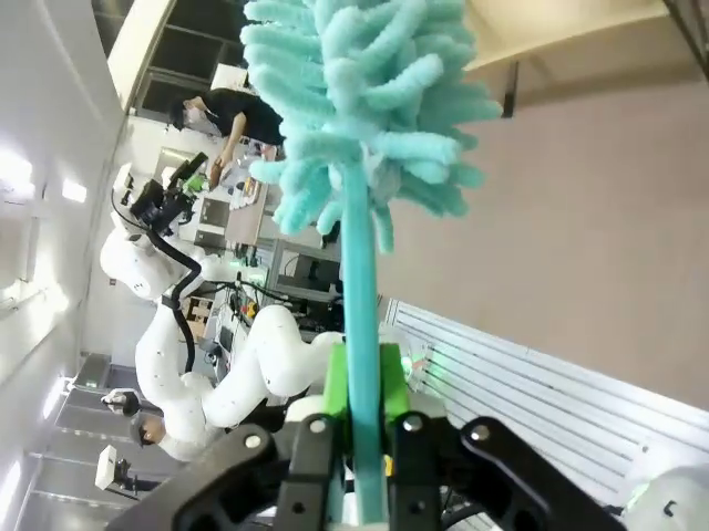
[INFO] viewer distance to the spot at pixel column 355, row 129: 10.7 centimetres
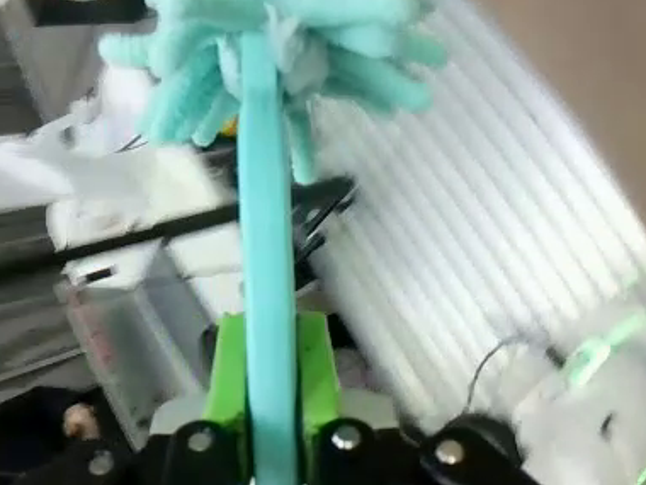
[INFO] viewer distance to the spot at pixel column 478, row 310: 78.9 centimetres
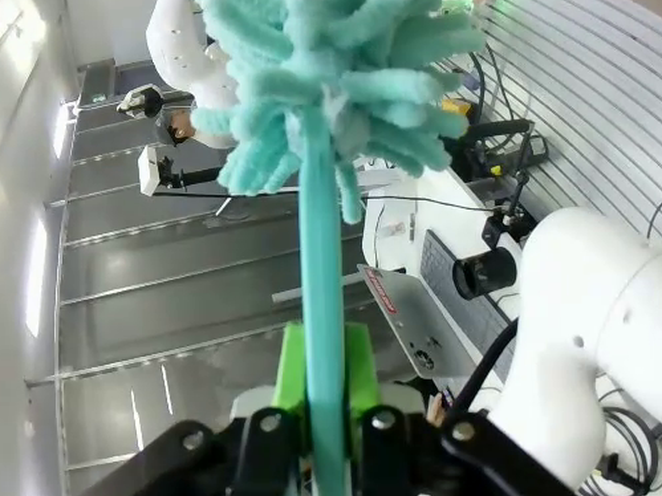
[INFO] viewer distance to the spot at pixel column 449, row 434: 9.5 centimetres
